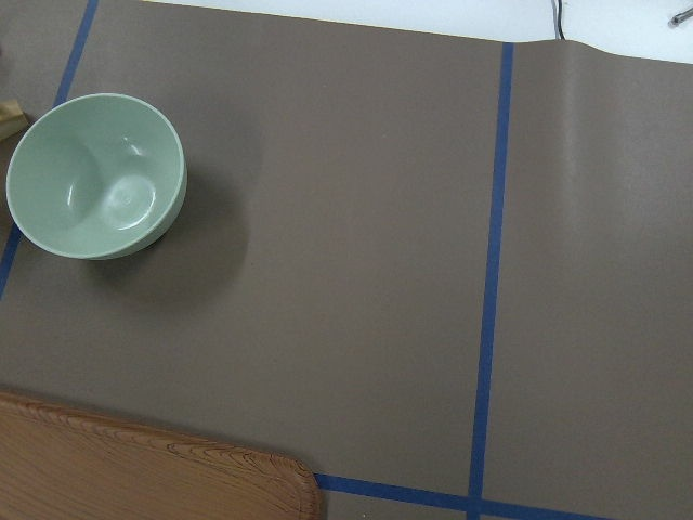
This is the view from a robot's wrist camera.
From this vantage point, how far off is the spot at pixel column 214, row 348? Approx. 0.399m.
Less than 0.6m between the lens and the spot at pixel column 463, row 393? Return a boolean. True
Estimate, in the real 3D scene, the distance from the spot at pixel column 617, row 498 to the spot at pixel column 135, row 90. Approx. 0.521m.
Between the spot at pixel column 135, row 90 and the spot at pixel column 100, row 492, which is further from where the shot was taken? The spot at pixel column 135, row 90.
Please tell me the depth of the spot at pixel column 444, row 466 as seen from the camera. Approx. 0.374m.
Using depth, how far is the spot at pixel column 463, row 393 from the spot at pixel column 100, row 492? Approx. 0.276m.
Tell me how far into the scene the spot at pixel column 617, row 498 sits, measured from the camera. Approx. 0.367m.
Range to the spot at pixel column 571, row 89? Approx. 0.452m.
